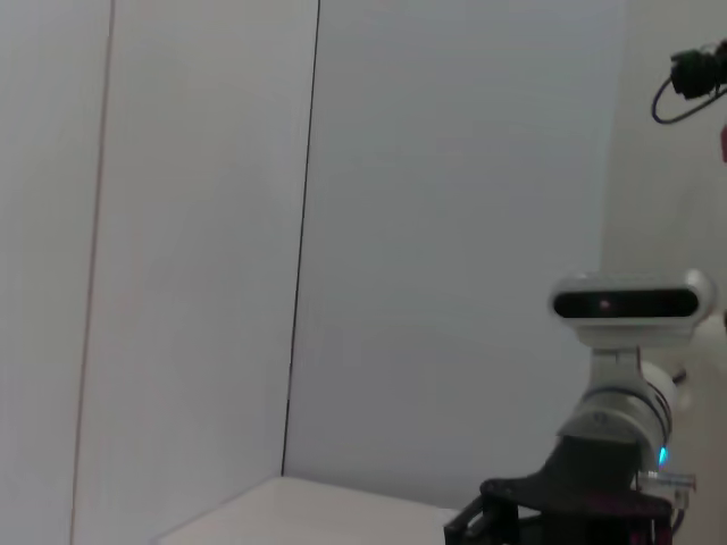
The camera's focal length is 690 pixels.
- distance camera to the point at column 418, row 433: 35 inches
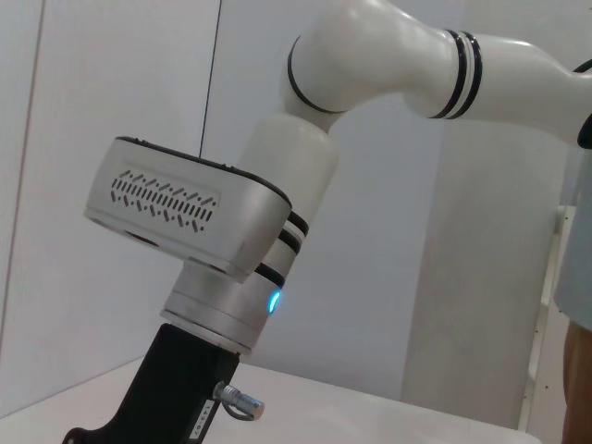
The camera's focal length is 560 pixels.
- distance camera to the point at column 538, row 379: 72 inches
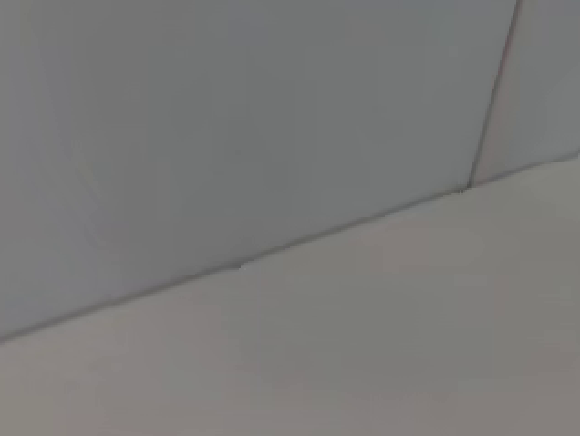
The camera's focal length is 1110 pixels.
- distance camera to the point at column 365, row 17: 16 inches
